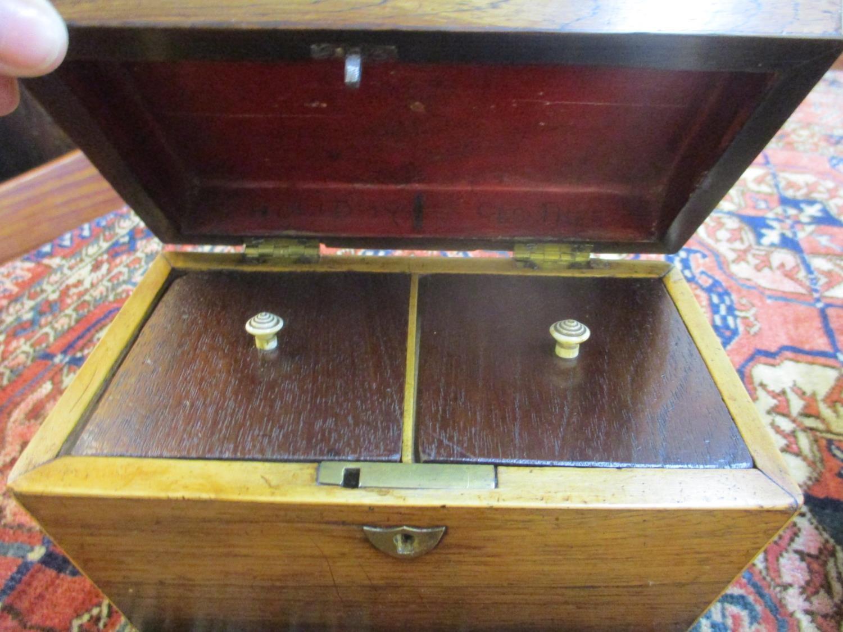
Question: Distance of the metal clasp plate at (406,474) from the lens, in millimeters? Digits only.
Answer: 202

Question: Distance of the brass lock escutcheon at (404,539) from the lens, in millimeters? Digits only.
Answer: 207

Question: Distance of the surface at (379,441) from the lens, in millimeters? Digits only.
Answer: 211

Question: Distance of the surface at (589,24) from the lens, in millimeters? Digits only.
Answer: 181

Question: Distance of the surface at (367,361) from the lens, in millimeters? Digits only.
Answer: 233

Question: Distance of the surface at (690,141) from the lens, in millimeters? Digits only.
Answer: 241

